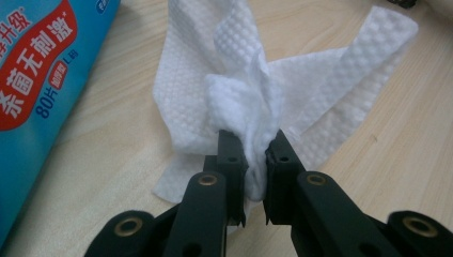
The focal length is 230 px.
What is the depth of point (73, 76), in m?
0.107
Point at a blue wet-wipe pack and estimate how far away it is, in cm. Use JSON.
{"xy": [52, 29], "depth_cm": 9.4}
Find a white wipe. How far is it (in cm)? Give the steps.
Position in the image: (307, 93)
Endpoints: (156, 101), (373, 101)
Apparent size = 373 - 156 = 217 px
Physical size ≈ 9.7 cm
Depth = focal length × physical size / apparent size = 230 × 9.7 / 217 = 10.3 cm
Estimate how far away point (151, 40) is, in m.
0.145
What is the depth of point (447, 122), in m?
0.182
